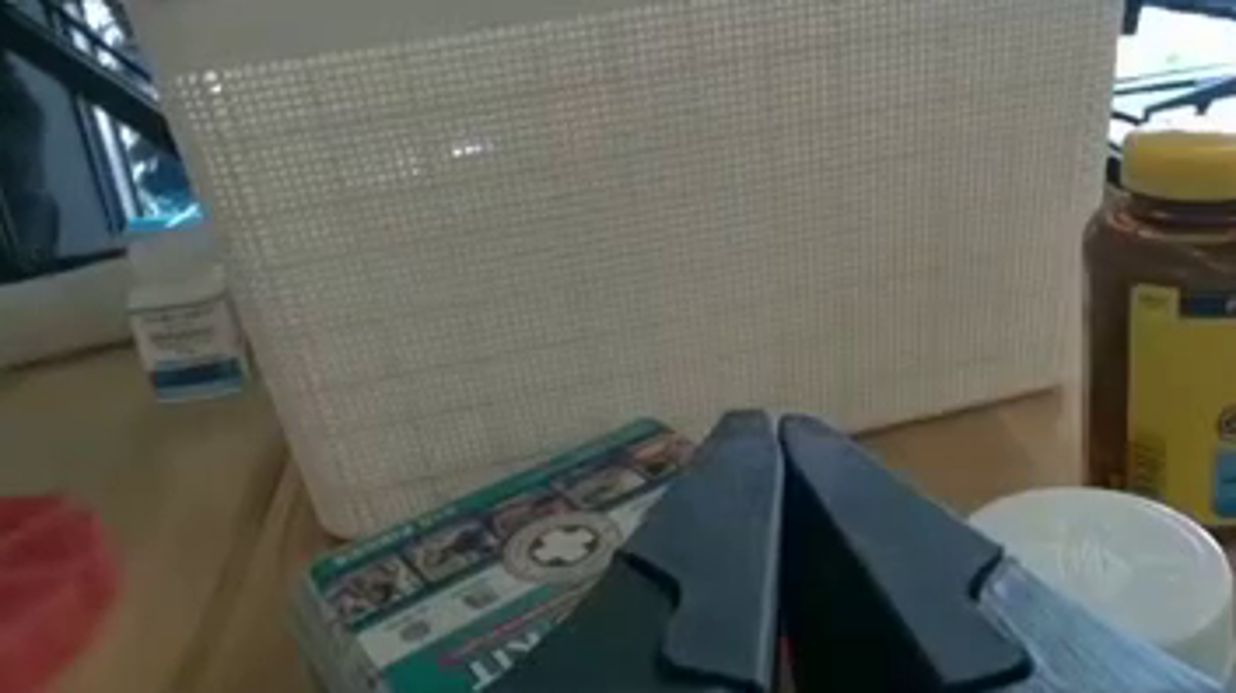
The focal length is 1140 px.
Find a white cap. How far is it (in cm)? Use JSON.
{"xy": [1108, 544], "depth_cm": 20.9}
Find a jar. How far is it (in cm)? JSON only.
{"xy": [1195, 257], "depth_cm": 35.1}
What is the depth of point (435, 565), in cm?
33.8
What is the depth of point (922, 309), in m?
0.45
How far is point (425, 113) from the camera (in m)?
0.39
